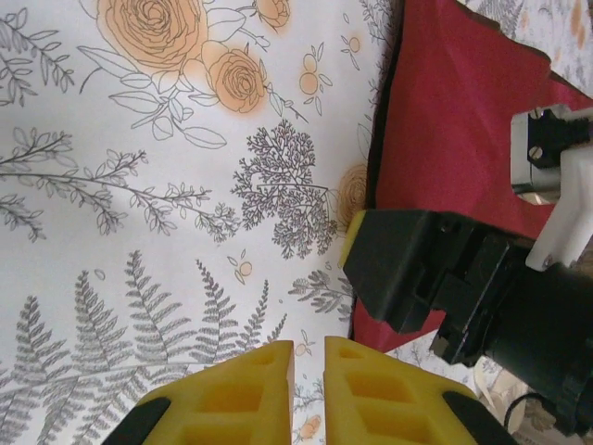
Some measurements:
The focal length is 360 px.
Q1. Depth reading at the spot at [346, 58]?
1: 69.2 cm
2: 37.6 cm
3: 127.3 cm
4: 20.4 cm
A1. 4: 20.4 cm

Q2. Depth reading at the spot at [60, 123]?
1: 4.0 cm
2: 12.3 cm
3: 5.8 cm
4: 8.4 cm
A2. 2: 12.3 cm

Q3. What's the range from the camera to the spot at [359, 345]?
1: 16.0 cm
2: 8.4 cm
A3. 2: 8.4 cm

